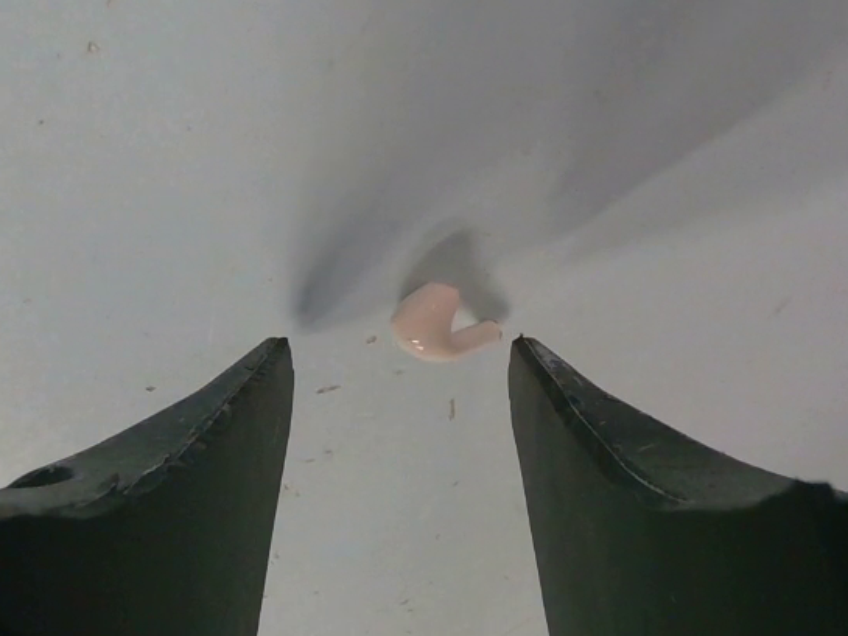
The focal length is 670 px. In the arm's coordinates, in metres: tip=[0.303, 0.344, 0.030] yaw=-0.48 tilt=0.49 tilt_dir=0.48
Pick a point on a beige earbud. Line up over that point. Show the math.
Beige earbud: pixel (431, 341)
Going straight down, the gripper lands at: (382, 316)
Gap right in the picture ≈ 0.012 m
Gap up in the picture ≈ -0.007 m
Picture right, in the arm's axes = (cos(yaw), sin(yaw)) = (cos(-0.48), sin(-0.48)) = (0.887, -0.462)
Picture up, in the arm's axes = (-sin(yaw), cos(yaw)) = (0.462, 0.887)
Move = gap right * picture right + gap up * picture up = 0.012 * (0.887, -0.462) + (-0.007) * (0.462, 0.887) = (0.007, -0.012) m
New position = tip + move = (0.303, 0.344) + (0.007, -0.012) = (0.310, 0.332) m
Length of the move = sqrt(0.007^2 + (-0.012)^2) = 0.014 m
Already lined up (within 0.02 m)? 0.014 < 0.02, so yes
